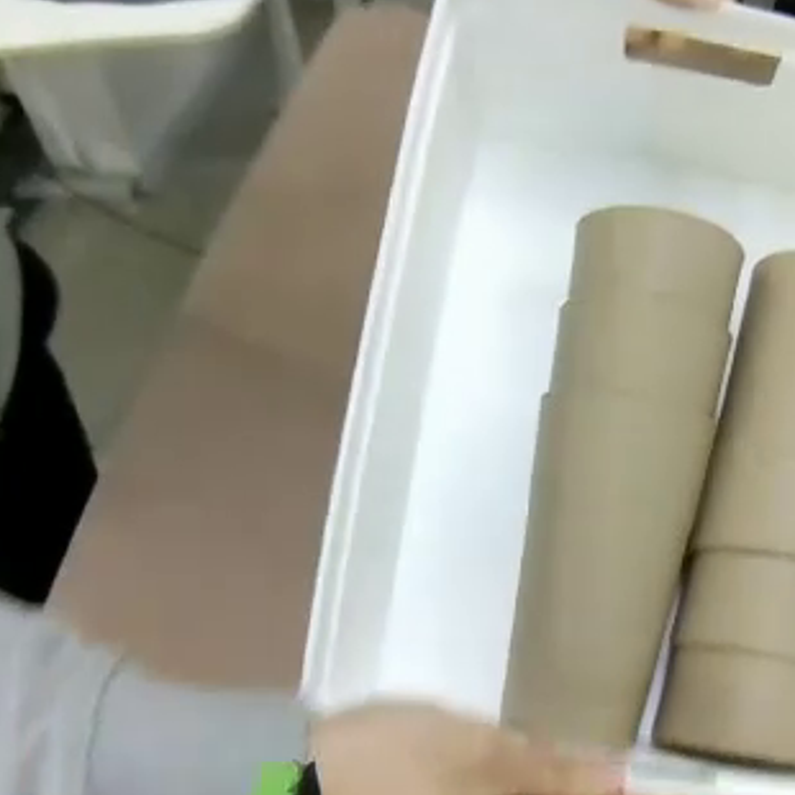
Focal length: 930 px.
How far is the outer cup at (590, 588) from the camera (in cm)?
37.4
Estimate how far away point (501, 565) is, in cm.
44.5
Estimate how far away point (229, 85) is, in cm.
231.7
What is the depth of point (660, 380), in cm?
37.6
